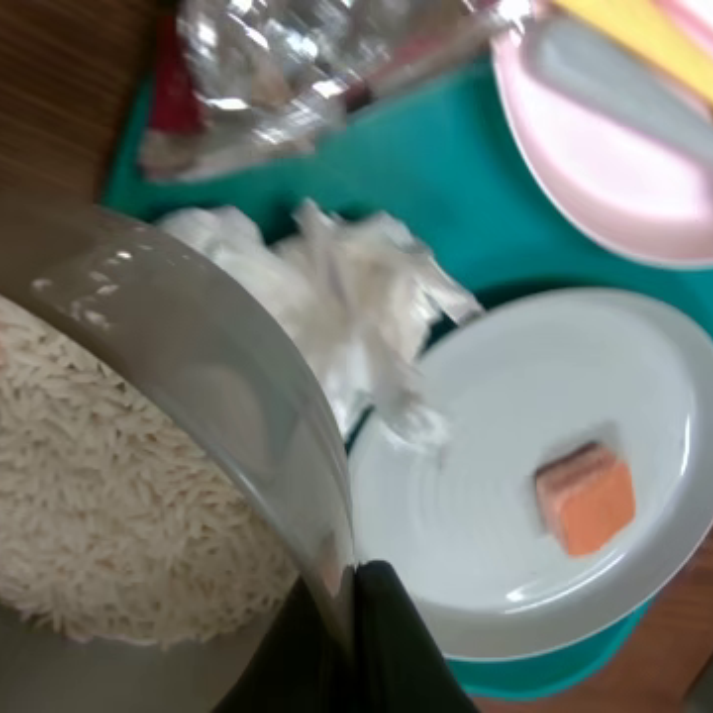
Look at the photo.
1. To fix the centring error on the rice, should the camera be rotated right or left?
1) right
2) left
2
2. Going by the picture, should the plate near (x=581, y=365) be shifted right or left to make it more off-centre?
1) right
2) left
1
